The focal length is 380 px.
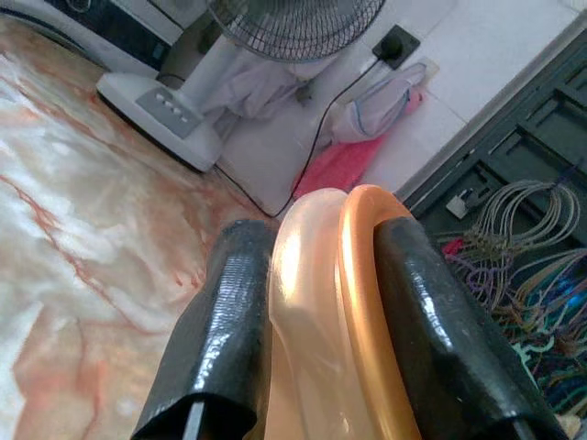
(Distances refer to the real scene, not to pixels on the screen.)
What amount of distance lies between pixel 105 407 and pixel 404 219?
0.729 ft

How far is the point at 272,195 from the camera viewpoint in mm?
875

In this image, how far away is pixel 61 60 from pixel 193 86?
21.5 cm

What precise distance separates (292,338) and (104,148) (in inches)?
18.87

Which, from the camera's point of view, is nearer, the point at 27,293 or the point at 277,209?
the point at 27,293

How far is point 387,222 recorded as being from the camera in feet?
0.289

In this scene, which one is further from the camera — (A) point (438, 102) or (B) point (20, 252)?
(A) point (438, 102)

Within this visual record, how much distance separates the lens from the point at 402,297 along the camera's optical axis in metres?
0.067

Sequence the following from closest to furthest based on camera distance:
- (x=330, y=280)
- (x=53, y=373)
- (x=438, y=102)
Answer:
(x=330, y=280), (x=53, y=373), (x=438, y=102)

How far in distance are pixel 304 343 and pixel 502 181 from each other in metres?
0.841

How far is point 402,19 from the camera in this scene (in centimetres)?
85.2

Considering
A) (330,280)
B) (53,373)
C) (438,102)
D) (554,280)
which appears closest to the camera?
(330,280)

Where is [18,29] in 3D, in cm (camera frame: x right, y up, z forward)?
(-42.8, 29.6, 56.5)

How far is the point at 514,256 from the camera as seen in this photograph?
73.6cm

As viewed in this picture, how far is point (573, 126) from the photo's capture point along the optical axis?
739mm

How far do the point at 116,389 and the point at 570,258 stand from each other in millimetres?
795

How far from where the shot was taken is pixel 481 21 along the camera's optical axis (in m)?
0.800

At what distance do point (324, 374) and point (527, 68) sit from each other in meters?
0.920

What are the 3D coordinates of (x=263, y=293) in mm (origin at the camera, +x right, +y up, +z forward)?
(-6, -14, 69)

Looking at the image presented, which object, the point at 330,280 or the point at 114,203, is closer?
the point at 330,280

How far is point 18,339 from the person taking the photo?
21.3cm

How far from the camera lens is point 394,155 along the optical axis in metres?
0.826

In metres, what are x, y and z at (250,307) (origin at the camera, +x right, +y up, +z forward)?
(-0.008, -0.015, 0.064)
